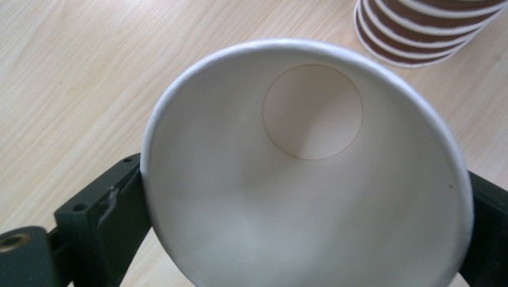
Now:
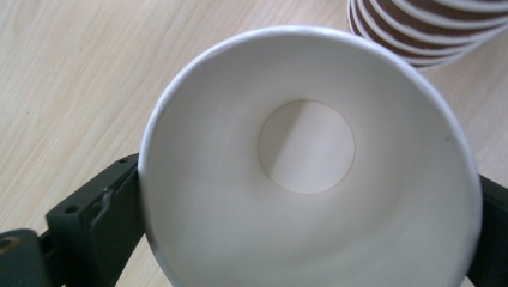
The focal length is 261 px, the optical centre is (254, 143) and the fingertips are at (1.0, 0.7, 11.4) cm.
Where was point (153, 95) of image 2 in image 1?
[179, 73]
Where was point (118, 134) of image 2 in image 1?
[142, 105]
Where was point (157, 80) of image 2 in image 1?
[184, 61]
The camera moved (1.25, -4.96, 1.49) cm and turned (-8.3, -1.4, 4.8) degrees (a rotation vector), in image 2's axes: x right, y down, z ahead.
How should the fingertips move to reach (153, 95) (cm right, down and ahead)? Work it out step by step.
Same point in image 1: (179, 73)
Lens distortion: small
Corrected for the turn = (179, 73) rotated by (8.3, 1.4, -4.8) degrees = (175, 38)
Shift in y = 38 - 95 = -57 px
Pixels from centre = 38 - 143 = -105 px
Depth = (focal length * move down - pixels from centre * move ahead) / shift = (261 * (-4.96) - (-105) * 1.49) / (-57) = (-1294.56 - (-156.45)) / (-57) = -1138.11 / (-57) = 20.0 cm
Right of the camera = (x - centre x) * depth / focal length = (153 - 254) * 20.0 / 261 = -7.7 cm
Down from the camera = (y - centre y) * depth / focal length = (95 - 143) * 20.0 / 261 = -3.7 cm
Offset = (right, down, depth) - fingertips = (-7.7, -3.7, 20.0) - (1.0, 0.7, 11.4) = (-8.7, -4.4, 8.6) cm
Between the fingers? no
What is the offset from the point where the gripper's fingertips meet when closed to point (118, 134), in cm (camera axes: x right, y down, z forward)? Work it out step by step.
Same point in image 1: (142, 105)
Lens distortion: small
Corrected for the turn = (142, 105) rotated by (8.3, 1.4, -4.8) degrees = (142, 76)
Shift in y = 76 - 134 = -58 px
Pixels from centre = 76 - 143 = -67 px
Depth = (focal length * move down - pixels from centre * move ahead) / shift = (261 * (-4.96) - (-67) * 1.49) / (-58) = (-1294.56 - (-99.83)) / (-58) = -1194.73 / (-58) = 20.6 cm
Right of the camera = (x - centre x) * depth / focal length = (118 - 254) * 20.6 / 261 = -10.7 cm
Down from the camera = (y - centre y) * depth / focal length = (134 - 143) * 20.6 / 261 = -0.7 cm
Offset = (right, down, depth) - fingertips = (-10.7, -0.7, 20.6) - (1.0, 0.7, 11.4) = (-11.7, -1.4, 9.2) cm
Between the fingers? no
